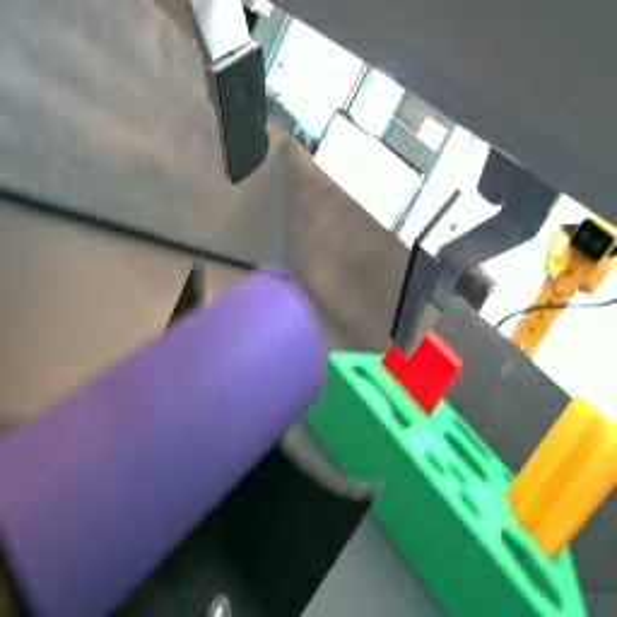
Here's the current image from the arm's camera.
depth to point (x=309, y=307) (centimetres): 59.8
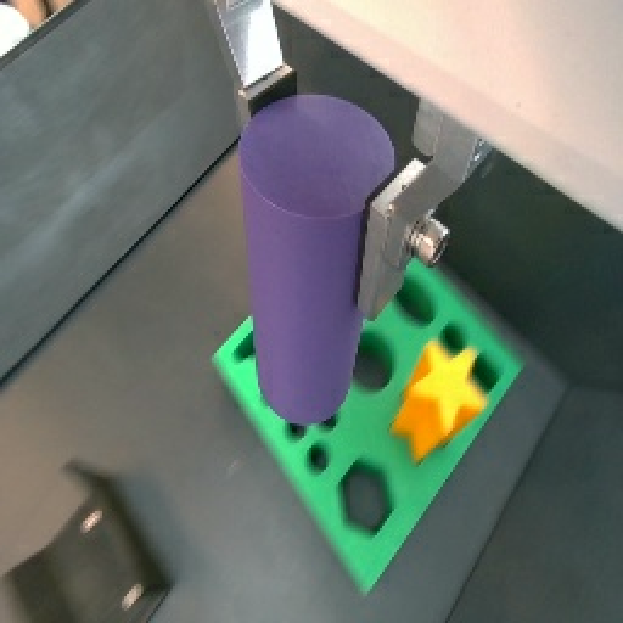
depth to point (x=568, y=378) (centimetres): 42.4
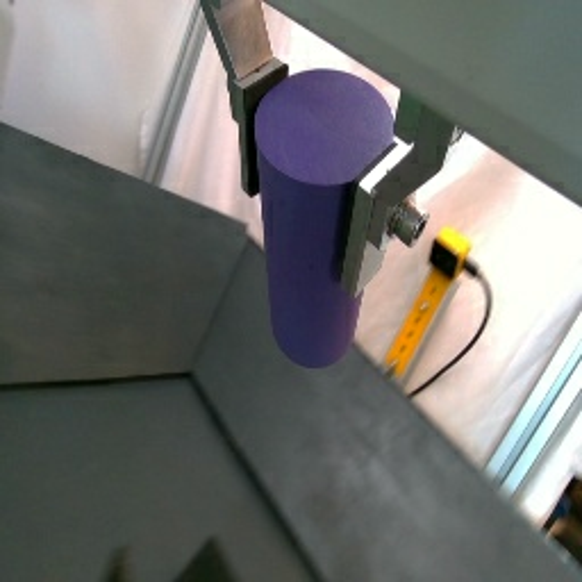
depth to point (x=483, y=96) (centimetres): 6.7
